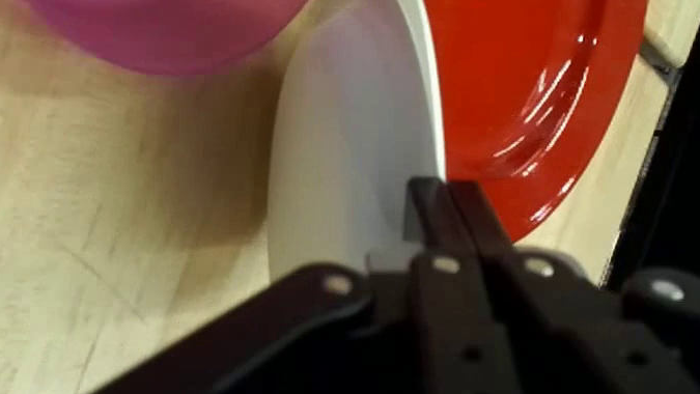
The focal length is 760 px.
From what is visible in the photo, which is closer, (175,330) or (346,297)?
(346,297)

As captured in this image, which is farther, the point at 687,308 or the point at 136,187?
the point at 136,187

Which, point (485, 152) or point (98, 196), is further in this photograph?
point (485, 152)

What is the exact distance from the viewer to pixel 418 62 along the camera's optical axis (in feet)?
0.587

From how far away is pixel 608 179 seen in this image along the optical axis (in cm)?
55.5

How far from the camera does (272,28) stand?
0.247 meters

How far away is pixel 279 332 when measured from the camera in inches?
4.23

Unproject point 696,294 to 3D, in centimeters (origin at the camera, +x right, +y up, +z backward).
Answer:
(5.3, -1.5, -12.1)

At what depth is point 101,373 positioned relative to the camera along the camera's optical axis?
0.269 meters

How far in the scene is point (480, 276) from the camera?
12.7cm

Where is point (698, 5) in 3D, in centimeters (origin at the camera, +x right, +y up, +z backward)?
(27.0, 14.9, -59.6)

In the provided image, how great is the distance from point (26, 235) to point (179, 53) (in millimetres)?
74

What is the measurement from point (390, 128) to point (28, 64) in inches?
4.35

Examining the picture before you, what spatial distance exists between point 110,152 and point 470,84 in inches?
7.99

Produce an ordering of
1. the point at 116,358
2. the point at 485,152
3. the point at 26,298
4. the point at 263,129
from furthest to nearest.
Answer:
the point at 485,152 > the point at 263,129 > the point at 116,358 > the point at 26,298

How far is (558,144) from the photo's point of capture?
44.1cm

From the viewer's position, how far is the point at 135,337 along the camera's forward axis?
0.276 m

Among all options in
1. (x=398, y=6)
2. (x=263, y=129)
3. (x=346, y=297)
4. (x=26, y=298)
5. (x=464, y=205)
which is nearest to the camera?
(x=346, y=297)

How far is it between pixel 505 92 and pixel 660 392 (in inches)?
13.12

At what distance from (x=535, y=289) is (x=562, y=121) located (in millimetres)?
339

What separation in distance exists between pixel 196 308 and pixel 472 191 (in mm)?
163

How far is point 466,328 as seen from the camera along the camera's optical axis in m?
0.104

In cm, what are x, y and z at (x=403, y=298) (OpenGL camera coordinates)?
(0.9, -1.6, -12.7)
